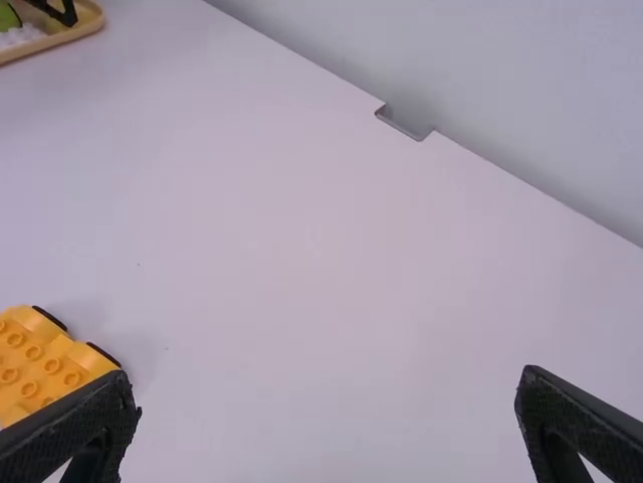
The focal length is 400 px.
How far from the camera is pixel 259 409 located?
25.6 centimetres

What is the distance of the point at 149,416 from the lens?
0.810 ft

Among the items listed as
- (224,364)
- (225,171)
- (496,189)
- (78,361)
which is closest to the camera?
(78,361)

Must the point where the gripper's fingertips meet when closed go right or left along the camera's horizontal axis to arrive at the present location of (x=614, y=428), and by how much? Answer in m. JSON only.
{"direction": "right", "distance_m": 0.047}

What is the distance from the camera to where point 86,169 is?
35.7cm

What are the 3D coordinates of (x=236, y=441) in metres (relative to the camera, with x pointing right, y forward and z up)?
(-0.054, 0.244, -0.121)

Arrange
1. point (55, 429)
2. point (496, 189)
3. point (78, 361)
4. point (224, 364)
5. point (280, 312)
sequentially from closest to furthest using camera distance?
point (55, 429), point (78, 361), point (224, 364), point (280, 312), point (496, 189)

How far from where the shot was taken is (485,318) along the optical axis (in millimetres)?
311

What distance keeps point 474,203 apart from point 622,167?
0.14 metres

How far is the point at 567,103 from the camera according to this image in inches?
14.37

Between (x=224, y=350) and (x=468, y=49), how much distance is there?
14.38 inches

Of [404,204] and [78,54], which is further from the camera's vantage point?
[78,54]

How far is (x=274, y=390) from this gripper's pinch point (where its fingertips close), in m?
0.18

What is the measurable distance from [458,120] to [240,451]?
393 millimetres

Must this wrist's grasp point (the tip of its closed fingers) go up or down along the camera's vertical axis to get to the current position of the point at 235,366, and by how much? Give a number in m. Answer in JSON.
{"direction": "down", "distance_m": 0.048}

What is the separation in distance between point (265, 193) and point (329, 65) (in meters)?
0.25

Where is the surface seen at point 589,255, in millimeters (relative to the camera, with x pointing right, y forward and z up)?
(247, 361, -8)

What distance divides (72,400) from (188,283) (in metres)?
0.23

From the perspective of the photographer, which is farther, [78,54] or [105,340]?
[78,54]

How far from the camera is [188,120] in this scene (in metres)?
0.41

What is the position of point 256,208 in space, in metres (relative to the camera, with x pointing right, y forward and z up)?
(-0.059, 0.351, 0.033)

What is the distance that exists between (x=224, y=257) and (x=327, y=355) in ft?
0.37

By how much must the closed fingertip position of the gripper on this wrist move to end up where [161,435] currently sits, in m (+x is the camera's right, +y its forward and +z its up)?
(-0.101, 0.147, -0.082)

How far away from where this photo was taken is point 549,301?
1.073 feet

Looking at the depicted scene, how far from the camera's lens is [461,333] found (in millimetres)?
302

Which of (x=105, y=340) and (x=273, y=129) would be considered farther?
(x=273, y=129)

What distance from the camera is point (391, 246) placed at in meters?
0.34
